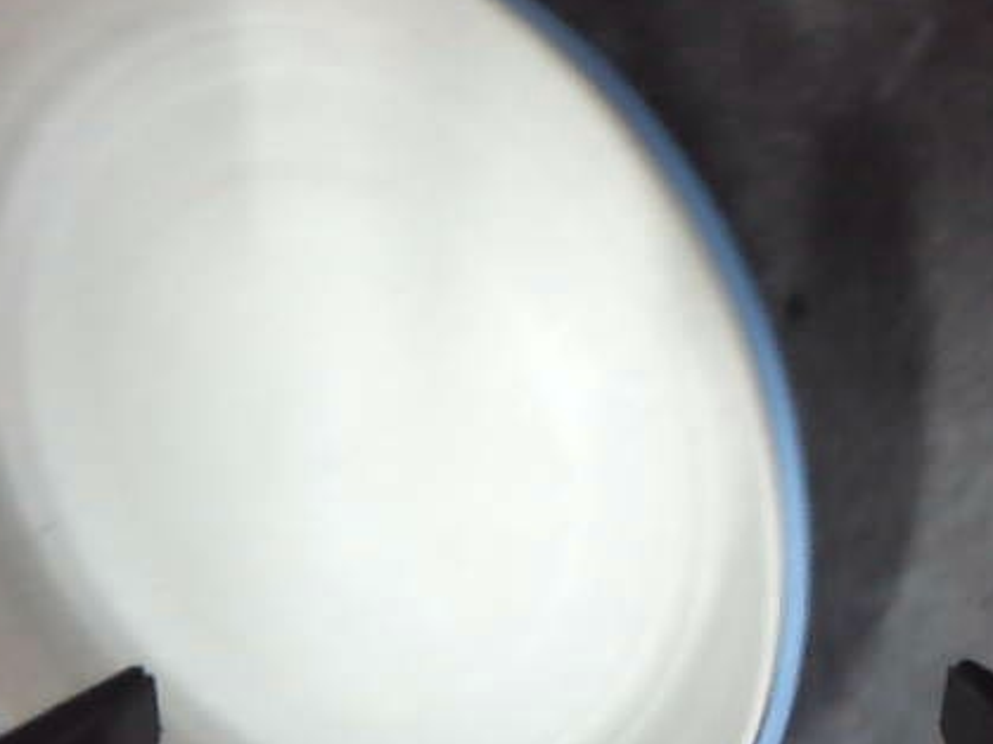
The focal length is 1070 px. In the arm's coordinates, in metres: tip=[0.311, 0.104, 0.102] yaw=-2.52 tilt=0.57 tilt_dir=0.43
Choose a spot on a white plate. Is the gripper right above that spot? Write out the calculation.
White plate: at (311, 368)
Going straight down, the gripper lands at: (755, 543)
Error right in the image: about -0.099 m
Error up in the image: about 0.016 m
Image right, in the arm's axes = (cos(yaw), sin(yaw)) = (cos(-2.52), sin(-2.52)) = (-0.813, -0.582)
Image up, in the arm's axes = (-sin(yaw), cos(yaw)) = (0.582, -0.813)
Move = error right * image right + error up * image up = -0.099 * (-0.813, -0.582) + 0.016 * (0.582, -0.813) = (0.090, 0.045) m
New position = tip + move = (0.311, 0.104) + (0.090, 0.045) = (0.401, 0.149) m
Length of the move = sqrt(0.090^2 + 0.045^2) = 0.101 m
Lined up (within 0.02 m)? 0.101 >= 0.02, so no
